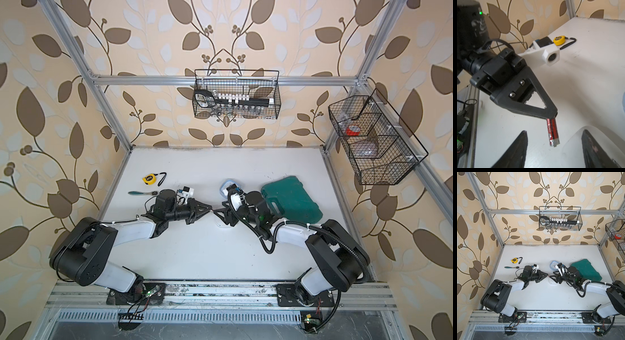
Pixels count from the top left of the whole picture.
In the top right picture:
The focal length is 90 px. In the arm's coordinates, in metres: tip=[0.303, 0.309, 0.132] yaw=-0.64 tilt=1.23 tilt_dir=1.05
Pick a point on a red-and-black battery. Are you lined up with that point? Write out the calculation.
Red-and-black battery: at (552, 131)
Going straight down, the gripper lands at: (570, 151)
Offset right in the image ≈ -0.012 m
Offset up in the image ≈ 0.014 m
Image right, in the arm's axes = (cos(yaw), sin(yaw)) = (cos(-0.64), sin(-0.64)) = (0.802, -0.597)
Image up, in the arm's axes = (-sin(yaw), cos(yaw)) = (0.597, 0.802)
Move = offset right × image right + offset up × image up = -0.012 × (0.802, -0.597) + 0.014 × (0.597, 0.802) = (-0.001, 0.018) m
Target = tip + move = (0.303, 0.309) + (-0.001, 0.018) = (0.302, 0.327) m
Distance to move = √((-0.001)² + 0.018²) = 0.018 m
Lined up (within 0.02 m)? 0.018 < 0.02, so yes
